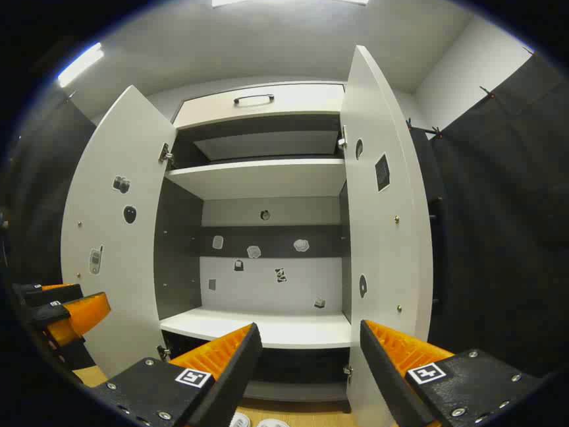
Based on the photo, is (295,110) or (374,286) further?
(295,110)

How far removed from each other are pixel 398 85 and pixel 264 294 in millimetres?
2493

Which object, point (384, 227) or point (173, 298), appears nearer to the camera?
point (384, 227)

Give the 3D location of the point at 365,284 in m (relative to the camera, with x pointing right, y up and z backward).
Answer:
(0.123, -0.123, -0.288)

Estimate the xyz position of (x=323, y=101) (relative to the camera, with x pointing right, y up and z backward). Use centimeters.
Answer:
(9.8, 35.6, -50.5)

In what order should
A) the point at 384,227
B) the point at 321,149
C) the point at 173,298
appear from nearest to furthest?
1. the point at 384,227
2. the point at 173,298
3. the point at 321,149

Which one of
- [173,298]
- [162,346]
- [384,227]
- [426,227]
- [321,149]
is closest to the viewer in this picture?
[426,227]

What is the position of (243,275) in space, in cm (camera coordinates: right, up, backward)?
(-14.4, -23.5, -67.8)

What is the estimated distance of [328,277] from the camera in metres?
0.647

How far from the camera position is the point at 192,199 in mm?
677

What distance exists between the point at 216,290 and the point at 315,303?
345 millimetres

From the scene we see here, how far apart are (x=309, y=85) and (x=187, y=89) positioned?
2.027 metres

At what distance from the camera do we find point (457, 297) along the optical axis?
0.664 m

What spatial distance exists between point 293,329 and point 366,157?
0.478 meters

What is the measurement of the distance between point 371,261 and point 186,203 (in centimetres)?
58.9

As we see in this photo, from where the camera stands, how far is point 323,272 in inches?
25.76

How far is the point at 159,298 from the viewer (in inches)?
17.62

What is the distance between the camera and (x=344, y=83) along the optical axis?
0.535 m

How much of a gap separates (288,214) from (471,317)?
0.987m

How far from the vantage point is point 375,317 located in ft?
0.752

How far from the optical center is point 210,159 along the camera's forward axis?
0.770 metres

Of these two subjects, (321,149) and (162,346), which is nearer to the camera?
(162,346)

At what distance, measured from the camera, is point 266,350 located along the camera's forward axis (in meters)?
0.593
